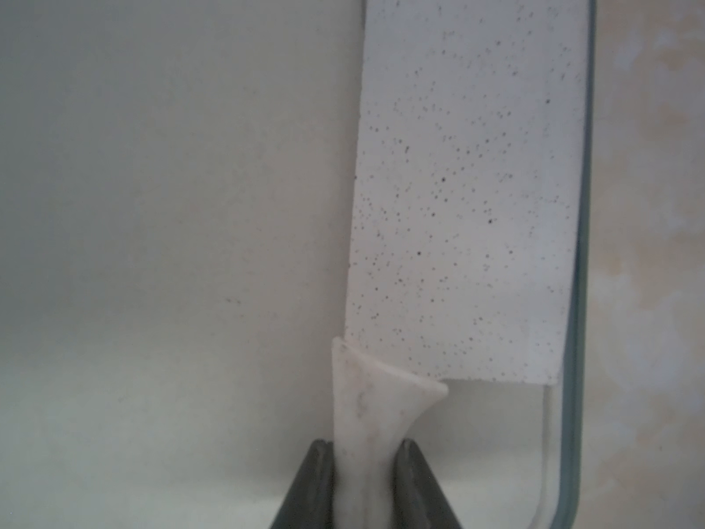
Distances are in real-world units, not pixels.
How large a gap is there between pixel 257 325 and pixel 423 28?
0.102m

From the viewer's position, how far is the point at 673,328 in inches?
4.41

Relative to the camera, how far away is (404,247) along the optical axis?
0.093 meters

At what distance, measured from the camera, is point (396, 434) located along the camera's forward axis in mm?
79

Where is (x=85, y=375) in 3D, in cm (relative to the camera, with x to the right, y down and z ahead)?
(-8.5, 3.3, 9.2)

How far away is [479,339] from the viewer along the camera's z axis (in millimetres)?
94

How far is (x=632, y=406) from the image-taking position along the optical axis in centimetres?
11.3

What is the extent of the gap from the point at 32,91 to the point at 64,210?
0.033 m

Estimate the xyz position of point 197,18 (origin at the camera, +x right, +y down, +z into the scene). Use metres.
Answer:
(-0.047, -0.069, 0.090)

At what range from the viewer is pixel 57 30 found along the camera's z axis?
8.6 centimetres

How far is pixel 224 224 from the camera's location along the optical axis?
0.094m

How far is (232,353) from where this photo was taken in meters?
0.096

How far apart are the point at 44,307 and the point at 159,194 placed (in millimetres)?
48

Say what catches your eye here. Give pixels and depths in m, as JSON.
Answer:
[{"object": "cutting board", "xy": [464, 194], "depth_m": 0.095}]

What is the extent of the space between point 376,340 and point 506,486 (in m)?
0.076
